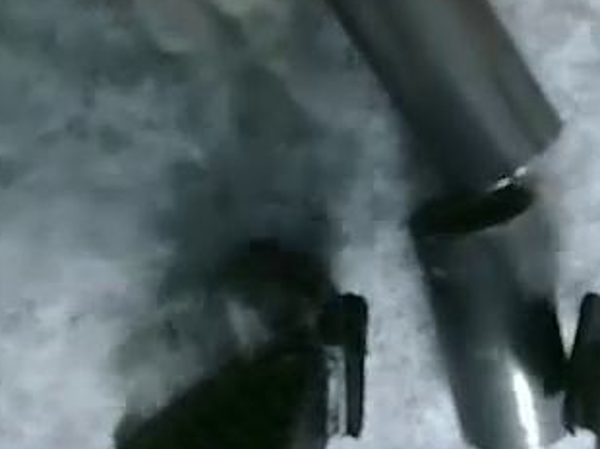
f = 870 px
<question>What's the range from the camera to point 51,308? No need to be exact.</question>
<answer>It's 0.14 m away.</answer>
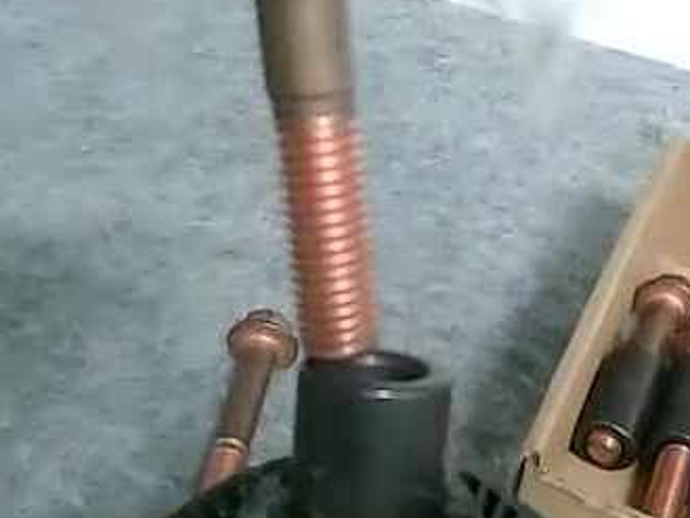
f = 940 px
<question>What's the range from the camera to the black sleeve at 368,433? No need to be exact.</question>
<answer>It's 0.11 m away.</answer>
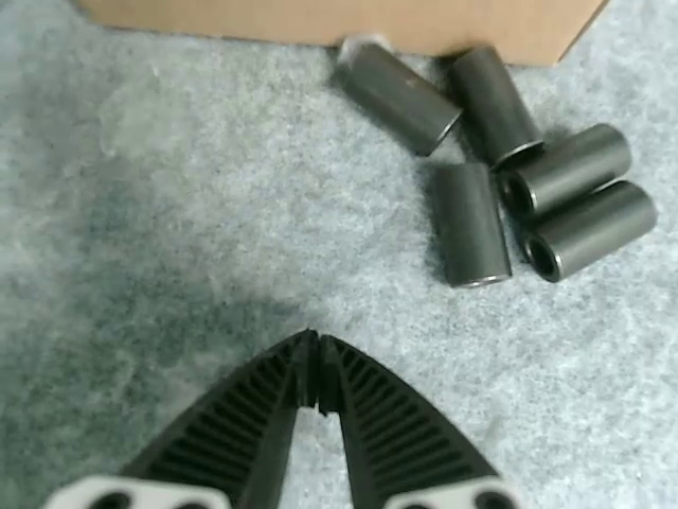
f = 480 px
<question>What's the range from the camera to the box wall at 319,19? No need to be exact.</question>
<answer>It's 0.14 m away.</answer>
